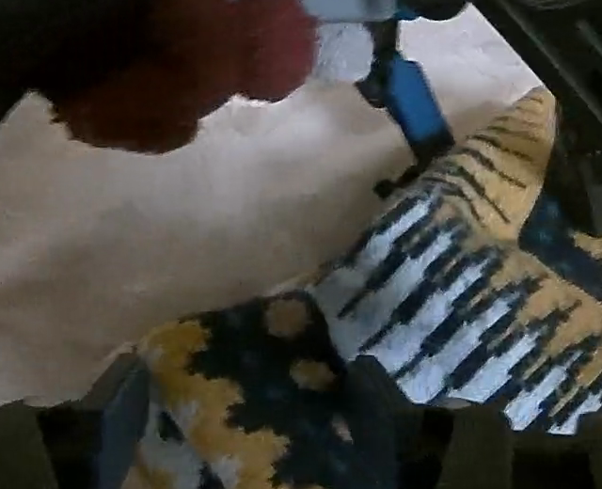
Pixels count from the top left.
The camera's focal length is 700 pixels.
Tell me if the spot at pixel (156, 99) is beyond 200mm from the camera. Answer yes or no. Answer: No.
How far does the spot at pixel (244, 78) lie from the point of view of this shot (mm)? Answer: 138mm.
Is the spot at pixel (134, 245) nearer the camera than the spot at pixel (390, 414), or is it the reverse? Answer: The spot at pixel (390, 414).
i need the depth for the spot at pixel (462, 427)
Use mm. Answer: 89mm.
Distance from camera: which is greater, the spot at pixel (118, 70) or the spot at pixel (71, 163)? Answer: The spot at pixel (71, 163).
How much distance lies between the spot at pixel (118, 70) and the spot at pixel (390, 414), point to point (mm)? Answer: 81mm.
